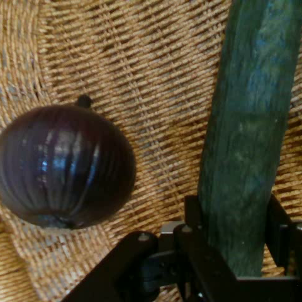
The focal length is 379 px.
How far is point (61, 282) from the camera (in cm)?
24.9
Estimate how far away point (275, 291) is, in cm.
10.4
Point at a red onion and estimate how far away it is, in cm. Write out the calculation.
Position in the image: (63, 165)
Edge pixels: (46, 106), (79, 228)
Size in pixels = sqrt((79 - 46)^2 + (228 - 106)^2) = 126 px
True size ≈ 6.9 cm
Distance from the camera = focal length * true size / size in pixels = 379 * 6.9 / 126 = 20.8 cm
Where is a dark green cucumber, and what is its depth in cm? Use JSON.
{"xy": [250, 126], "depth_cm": 17.6}
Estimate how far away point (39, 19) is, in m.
0.252
